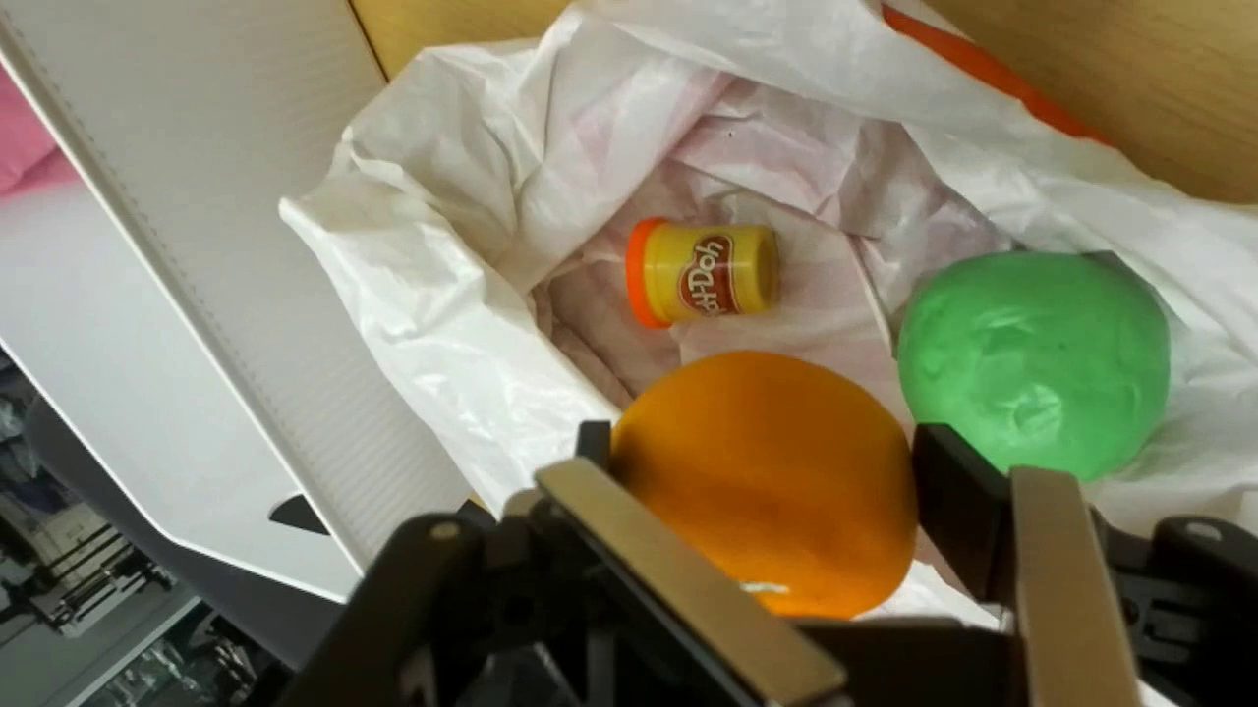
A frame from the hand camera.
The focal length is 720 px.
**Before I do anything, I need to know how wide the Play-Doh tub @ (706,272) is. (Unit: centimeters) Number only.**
3.8

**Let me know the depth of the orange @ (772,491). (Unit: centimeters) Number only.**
13.3

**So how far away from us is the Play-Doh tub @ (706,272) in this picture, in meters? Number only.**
0.295

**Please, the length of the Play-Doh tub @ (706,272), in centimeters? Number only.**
6.5

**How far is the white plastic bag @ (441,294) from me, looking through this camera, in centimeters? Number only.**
24.3

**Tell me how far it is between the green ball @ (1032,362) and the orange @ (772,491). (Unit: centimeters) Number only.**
12.1

